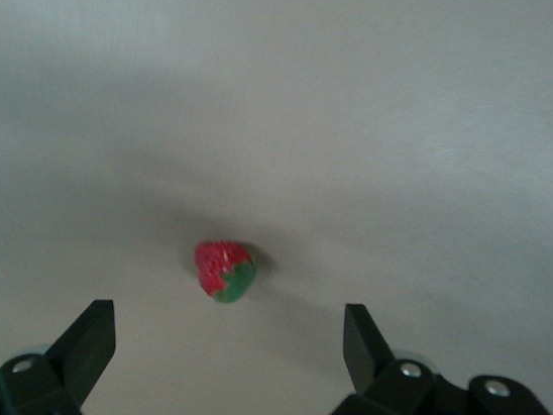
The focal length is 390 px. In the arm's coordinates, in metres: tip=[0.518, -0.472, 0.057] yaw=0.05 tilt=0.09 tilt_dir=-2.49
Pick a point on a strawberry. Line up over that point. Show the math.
Strawberry: pixel (225, 264)
Where the gripper would land: (240, 286)
Error right in the image ≈ -0.007 m
Error up in the image ≈ 0.013 m
Image right, in the arm's axes = (cos(yaw), sin(yaw)) = (cos(0.05), sin(0.05)) = (0.999, 0.050)
Image up, in the arm's axes = (-sin(yaw), cos(yaw)) = (-0.050, 0.999)
Move = error right * image right + error up * image up = -0.007 * (0.999, 0.050) + 0.013 * (-0.050, 0.999) = (-0.008, 0.013) m
Goal = tip + move = (0.518, -0.472) + (-0.008, 0.013) = (0.510, -0.459) m
Length of the move = sqrt((-0.008)^2 + 0.013^2) = 0.015 m
Lined up before moving (within 0.02 m)? 0.015 < 0.02, so yes
